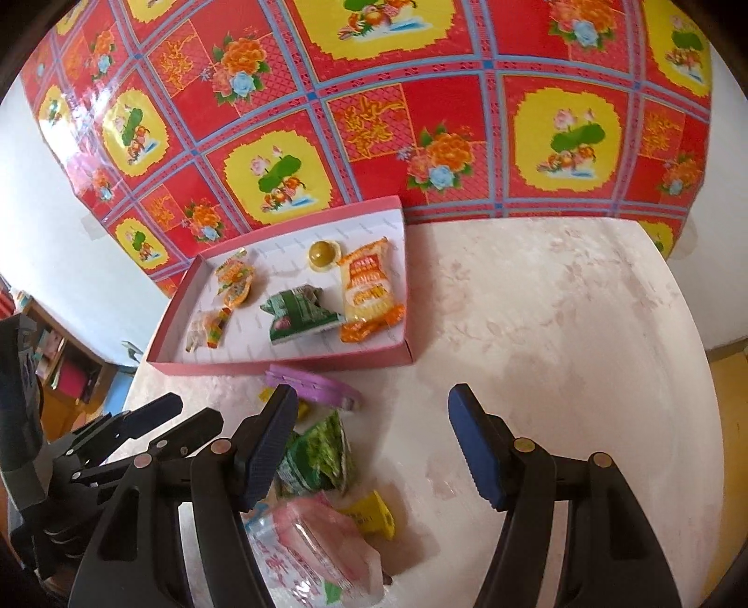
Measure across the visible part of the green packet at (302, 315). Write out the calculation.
Physical size ≈ 3.7 cm
Edge pixels: (295, 288), (308, 334)
Size in pixels = √((308 - 295)² + (334 - 288)²) = 48 px
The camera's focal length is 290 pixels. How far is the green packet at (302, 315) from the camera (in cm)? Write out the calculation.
Distance = focal length · physical size / size in pixels = 290 · 3.7 / 48 = 22.4 cm
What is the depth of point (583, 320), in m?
0.173
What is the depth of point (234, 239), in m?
0.318
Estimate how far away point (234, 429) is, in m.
0.200
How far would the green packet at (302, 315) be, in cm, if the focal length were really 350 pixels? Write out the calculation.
Distance = focal length · physical size / size in pixels = 350 · 3.7 / 48 = 27.0 cm
